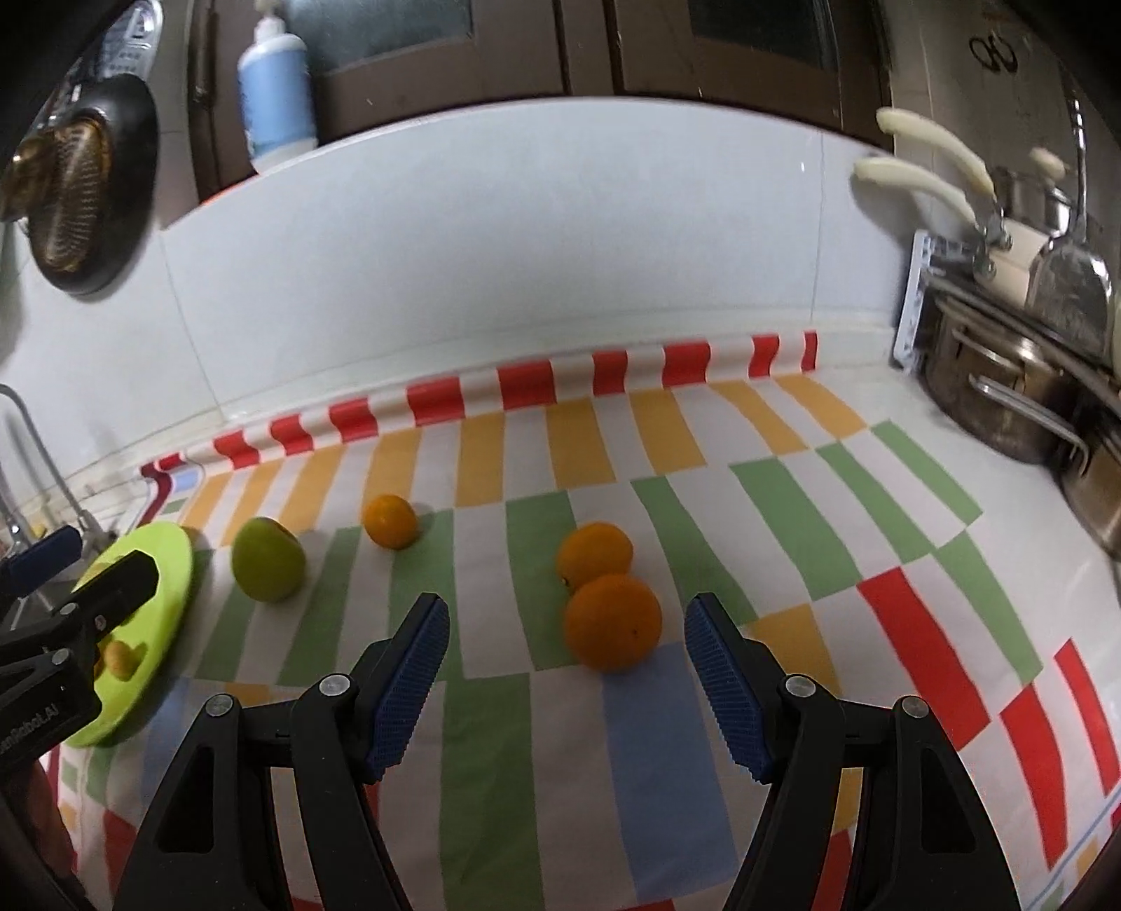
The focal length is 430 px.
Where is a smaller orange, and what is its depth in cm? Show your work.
Position in the image: (594, 554)
Opposite edges: (556, 567), (629, 539)
Size in pixels = sqrt((629 - 556)**2 + (567 - 539)**2) = 78 px
True size ~ 3.7 cm
Depth = focal length * true size / size in pixels = 430 * 3.7 / 78 = 20.4 cm
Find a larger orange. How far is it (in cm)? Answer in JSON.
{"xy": [611, 621], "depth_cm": 16.0}
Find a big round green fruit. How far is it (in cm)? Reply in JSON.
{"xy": [268, 558], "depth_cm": 19.4}
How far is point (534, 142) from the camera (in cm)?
24.0
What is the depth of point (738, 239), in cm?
30.6
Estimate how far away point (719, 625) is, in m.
0.096
